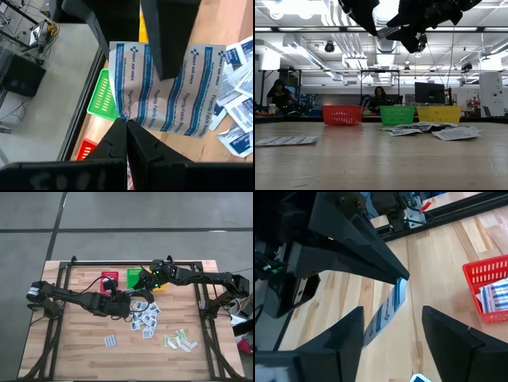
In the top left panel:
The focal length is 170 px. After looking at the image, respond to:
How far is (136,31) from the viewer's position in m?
0.133

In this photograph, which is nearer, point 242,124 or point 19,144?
point 242,124

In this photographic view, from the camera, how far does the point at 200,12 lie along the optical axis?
1.257ft

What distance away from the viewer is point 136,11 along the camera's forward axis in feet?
0.452

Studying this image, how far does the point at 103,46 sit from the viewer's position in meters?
0.122

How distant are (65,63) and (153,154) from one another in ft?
8.693

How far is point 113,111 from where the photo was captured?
16.80 inches

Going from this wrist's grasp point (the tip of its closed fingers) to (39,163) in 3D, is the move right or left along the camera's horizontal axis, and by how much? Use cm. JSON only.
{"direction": "left", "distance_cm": 1.9}

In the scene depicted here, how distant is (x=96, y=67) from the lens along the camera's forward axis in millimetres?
491

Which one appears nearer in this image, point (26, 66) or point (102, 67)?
point (102, 67)

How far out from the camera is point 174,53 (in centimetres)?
8.7

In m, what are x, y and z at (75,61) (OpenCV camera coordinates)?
(-0.731, -0.474, 2.364)

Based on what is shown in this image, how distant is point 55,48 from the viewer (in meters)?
2.826

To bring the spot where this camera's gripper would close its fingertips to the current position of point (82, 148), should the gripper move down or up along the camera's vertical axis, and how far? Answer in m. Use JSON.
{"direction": "down", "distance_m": 0.098}

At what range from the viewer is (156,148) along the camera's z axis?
7.0 cm

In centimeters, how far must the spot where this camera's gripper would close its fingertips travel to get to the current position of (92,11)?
8.2

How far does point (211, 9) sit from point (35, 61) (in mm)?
3102

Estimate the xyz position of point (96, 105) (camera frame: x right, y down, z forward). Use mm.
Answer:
(-73, 25, 409)

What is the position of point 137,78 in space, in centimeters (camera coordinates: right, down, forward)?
(0.6, -0.9, 9.8)

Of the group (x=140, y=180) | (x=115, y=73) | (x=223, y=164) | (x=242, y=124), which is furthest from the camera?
(x=242, y=124)

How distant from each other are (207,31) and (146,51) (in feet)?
1.055

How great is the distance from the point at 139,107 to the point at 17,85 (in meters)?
2.952

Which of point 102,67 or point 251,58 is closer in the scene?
point 251,58

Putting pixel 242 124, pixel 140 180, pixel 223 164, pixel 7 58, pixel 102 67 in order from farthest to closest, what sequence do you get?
pixel 7 58, pixel 102 67, pixel 242 124, pixel 140 180, pixel 223 164

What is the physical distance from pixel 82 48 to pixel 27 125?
148.8 cm

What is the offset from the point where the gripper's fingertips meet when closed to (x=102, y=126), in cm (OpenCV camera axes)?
(-6.0, 6.0, 31.5)

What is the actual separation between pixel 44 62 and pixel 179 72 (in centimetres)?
321.7
